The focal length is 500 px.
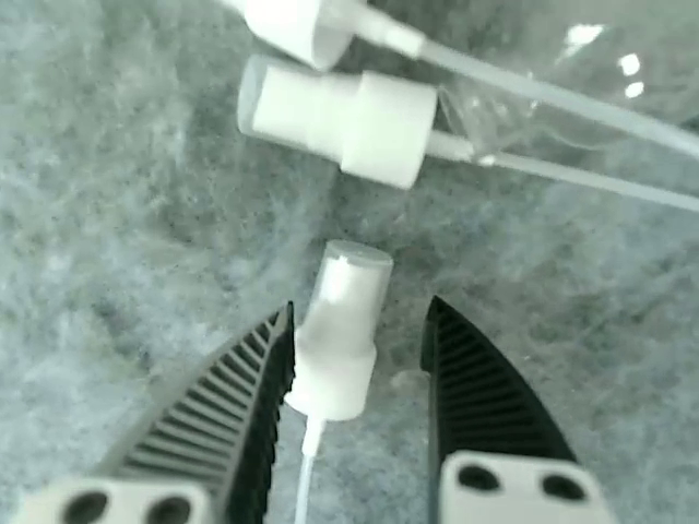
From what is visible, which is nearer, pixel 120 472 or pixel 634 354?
pixel 120 472

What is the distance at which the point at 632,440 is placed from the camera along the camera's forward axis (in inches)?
5.45

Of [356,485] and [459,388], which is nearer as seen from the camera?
[459,388]

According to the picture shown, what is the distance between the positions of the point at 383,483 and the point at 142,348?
3.11 inches

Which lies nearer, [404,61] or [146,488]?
[146,488]

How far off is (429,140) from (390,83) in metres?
0.015

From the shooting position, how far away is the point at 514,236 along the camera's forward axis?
0.121 m

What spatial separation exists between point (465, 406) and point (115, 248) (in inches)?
3.62

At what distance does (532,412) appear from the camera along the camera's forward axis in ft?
0.294

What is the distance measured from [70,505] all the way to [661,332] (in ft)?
0.442

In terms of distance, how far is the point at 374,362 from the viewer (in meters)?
0.128

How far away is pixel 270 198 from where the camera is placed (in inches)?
4.73

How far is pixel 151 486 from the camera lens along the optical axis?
0.073 meters

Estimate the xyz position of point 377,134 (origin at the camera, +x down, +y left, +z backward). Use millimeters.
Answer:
(-25, -7, -100)

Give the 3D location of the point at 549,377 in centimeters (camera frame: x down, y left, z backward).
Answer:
(3.2, -5.6, -13.3)

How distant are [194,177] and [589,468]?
5.28 inches

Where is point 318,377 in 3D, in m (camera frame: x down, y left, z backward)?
(0.029, 0.005, -0.121)

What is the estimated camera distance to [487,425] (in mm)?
87

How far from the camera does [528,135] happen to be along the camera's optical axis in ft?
0.369

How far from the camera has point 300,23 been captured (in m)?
0.092

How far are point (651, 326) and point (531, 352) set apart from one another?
0.031m
